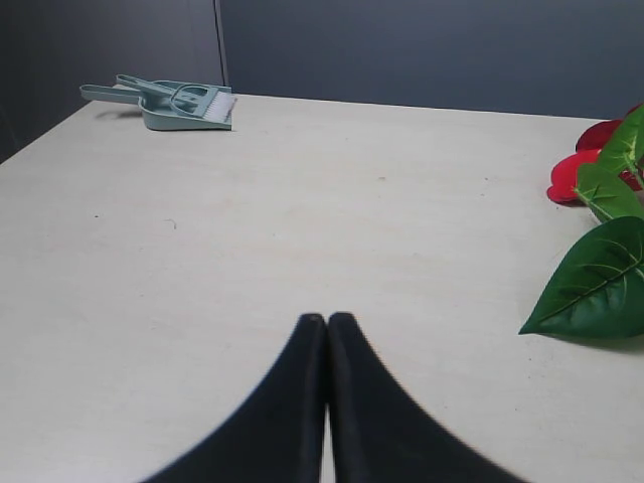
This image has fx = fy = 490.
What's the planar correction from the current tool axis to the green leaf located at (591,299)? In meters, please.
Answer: Right by 0.177 meters; down by 0.094 meters.
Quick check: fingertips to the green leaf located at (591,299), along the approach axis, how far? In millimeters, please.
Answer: ~190 millimeters.
